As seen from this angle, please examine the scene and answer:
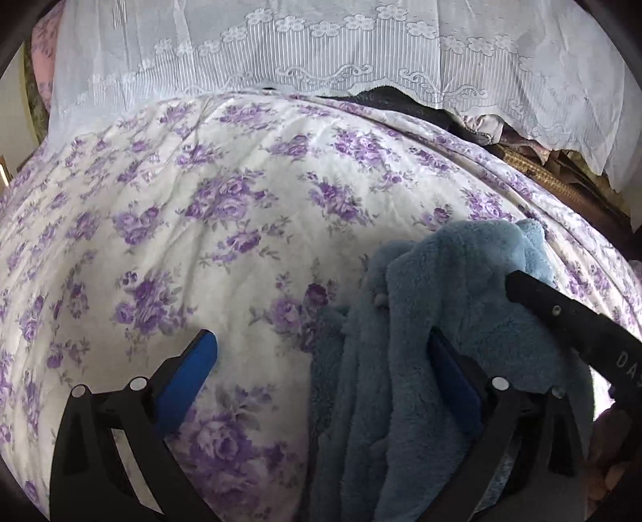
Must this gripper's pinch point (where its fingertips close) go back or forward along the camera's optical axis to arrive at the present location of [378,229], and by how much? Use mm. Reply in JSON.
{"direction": "forward", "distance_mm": 56}

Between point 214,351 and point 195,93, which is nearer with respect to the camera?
point 214,351

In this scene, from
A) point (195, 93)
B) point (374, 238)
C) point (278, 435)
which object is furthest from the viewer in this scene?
point (195, 93)

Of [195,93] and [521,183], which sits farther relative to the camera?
[195,93]

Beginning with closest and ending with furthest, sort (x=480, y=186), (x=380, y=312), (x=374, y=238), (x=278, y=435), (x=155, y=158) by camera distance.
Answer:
(x=278, y=435), (x=380, y=312), (x=374, y=238), (x=155, y=158), (x=480, y=186)

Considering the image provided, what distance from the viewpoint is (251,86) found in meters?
0.386

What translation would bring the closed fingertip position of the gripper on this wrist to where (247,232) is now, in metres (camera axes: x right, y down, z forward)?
(-0.045, -0.055, 0.024)

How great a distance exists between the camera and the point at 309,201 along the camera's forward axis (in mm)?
176

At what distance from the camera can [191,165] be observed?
20.9 cm

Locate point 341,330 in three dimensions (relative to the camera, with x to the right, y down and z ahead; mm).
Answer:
(11, 32, 117)

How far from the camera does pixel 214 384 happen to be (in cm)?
9.6

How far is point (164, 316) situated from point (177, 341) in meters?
0.020

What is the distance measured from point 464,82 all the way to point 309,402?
0.522m

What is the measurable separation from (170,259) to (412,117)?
37.7 centimetres

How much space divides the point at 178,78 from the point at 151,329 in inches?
20.91

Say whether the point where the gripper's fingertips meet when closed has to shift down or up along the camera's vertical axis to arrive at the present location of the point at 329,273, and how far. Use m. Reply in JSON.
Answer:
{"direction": "up", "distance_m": 0.029}

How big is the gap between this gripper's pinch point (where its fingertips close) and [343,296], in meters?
0.026

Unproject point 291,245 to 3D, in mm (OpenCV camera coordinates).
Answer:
(-16, -12, 152)

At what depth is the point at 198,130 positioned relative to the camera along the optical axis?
24.8cm

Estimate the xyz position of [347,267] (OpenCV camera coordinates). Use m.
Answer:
(0.019, 0.002, 0.157)

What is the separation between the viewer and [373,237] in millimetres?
180

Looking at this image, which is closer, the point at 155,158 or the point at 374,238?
the point at 374,238

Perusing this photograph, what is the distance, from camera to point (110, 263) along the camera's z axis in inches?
5.15

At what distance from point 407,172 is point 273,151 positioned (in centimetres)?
13.9

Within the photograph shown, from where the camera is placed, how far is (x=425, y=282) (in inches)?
4.04

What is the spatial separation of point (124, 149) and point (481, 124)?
62.7 centimetres

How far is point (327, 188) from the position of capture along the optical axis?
193 millimetres
